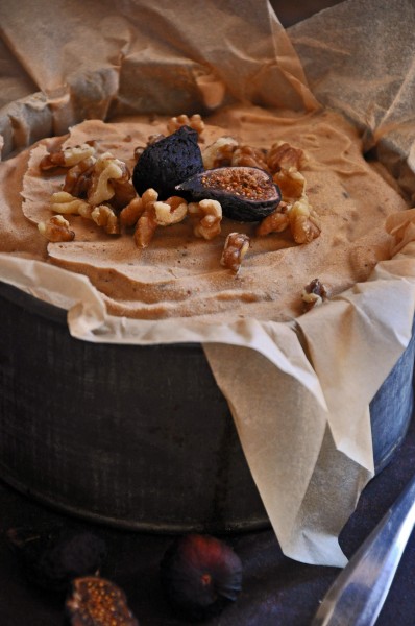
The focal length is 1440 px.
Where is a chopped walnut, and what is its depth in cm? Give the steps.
Location: (146, 219)
Opposite edges: (142, 247), (151, 189)
Apparent span = sqrt((151 - 142)**2 + (247 - 189)**2) = 59 px
Actual span ~ 2.6 cm
Distance from the camera = focal length * actual span / apparent span = 1440 * 2.6 / 59 = 63.5 cm
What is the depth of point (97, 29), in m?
0.771
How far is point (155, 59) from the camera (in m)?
0.770
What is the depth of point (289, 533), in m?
0.601
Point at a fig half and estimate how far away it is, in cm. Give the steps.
Location: (236, 191)
Opposite edges: (176, 185), (279, 198)
Apparent span = sqrt((279 - 176)**2 + (198 - 185)**2) = 104 px
Actual span ~ 4.6 cm
Distance from the camera = focal length * actual span / apparent span = 1440 * 4.6 / 104 = 63.7 cm
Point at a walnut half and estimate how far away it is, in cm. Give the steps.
Location: (235, 250)
Opposite edges: (229, 268), (241, 233)
Apparent span = sqrt((241 - 229)**2 + (268 - 233)**2) = 37 px
Actual span ~ 1.6 cm
Distance from the camera = focal length * actual span / apparent span = 1440 * 1.6 / 37 = 62.3 cm
